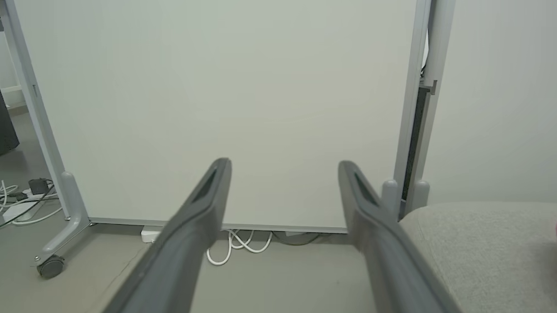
Prompt: Range to the spot at pixel (100, 113) in m? Digits only.
Response: 0.742

Prompt: Does the spot at pixel (26, 217) appear deeper in the image than the spot at pixel (197, 0)? (Y/N)
Response: Y

Prompt: Compute the norm of the vector from the spot at pixel (471, 38) to the spot at pixel (547, 107). Answer in m. Digits only.
Response: 0.255

Prompt: Estimate the camera's range to the spot at pixel (347, 151). Answer in m. Digits only.
Response: 0.702

